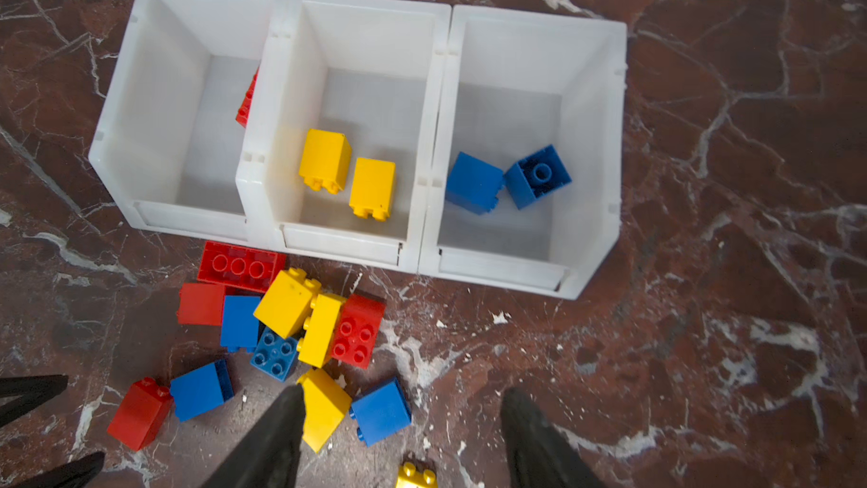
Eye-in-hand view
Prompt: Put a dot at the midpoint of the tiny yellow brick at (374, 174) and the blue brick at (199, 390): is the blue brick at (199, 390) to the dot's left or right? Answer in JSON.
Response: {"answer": "left"}

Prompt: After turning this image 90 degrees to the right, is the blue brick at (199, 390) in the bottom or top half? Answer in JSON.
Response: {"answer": "top"}

